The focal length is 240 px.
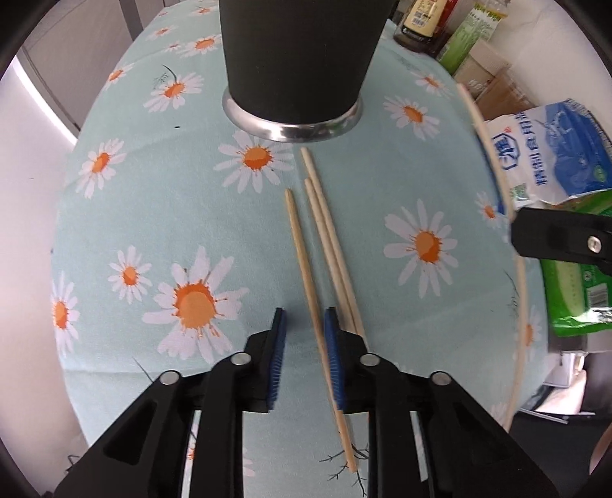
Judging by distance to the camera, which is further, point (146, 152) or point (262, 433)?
point (146, 152)

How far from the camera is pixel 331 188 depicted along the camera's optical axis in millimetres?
151

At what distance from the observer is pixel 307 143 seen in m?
0.157

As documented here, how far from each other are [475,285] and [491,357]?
0.066 m

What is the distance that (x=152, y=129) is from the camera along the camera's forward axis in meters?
0.147

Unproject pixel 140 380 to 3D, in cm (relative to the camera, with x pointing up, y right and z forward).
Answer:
(-8.0, -10.7, 10.8)

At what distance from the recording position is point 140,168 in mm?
139

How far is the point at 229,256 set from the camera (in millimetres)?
134

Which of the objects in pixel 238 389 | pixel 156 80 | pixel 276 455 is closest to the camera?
pixel 238 389

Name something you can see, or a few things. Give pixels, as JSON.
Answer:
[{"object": "steel base ring", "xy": [280, 132]}]

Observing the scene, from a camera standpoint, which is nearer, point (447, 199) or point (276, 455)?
point (276, 455)

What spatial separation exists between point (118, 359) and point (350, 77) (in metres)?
0.240

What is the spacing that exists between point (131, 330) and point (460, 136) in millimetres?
329

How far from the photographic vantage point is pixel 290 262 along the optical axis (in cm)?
13.7

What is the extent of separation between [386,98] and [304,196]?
0.142 m

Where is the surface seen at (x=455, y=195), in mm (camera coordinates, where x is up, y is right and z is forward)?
(51, 123, 164)

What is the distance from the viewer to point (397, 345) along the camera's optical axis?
0.133m

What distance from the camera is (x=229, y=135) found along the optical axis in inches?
6.00
